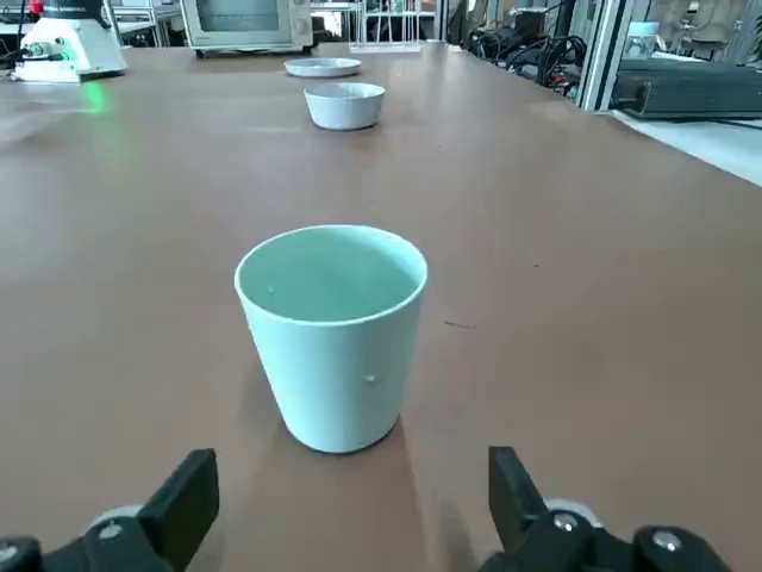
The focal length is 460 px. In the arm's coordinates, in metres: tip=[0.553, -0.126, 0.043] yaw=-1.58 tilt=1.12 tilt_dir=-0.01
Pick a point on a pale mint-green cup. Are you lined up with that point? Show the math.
Pale mint-green cup: at (329, 294)
Spot straight below the gripper: (360, 524)
Gap right in the image ≈ -0.018 m
Gap up in the image ≈ 0.089 m
Image right, in the arm's axes = (cos(yaw), sin(yaw)) = (cos(-1.58), sin(-1.58)) = (-0.009, -1.000)
Image up, in the arm's axes = (-sin(yaw), cos(yaw)) = (1.000, -0.009)
Move = gap right × image right + gap up × image up = -0.018 × (-0.009, -1.000) + 0.089 × (1.000, -0.009) = (0.089, 0.017) m
New position = tip + move = (0.553, -0.126) + (0.089, 0.017) = (0.642, -0.109) m
Length of the move = √(0.089² + 0.017²) = 0.091 m
Lined up (within 0.02 m)? 0.091 ≥ 0.02, so no
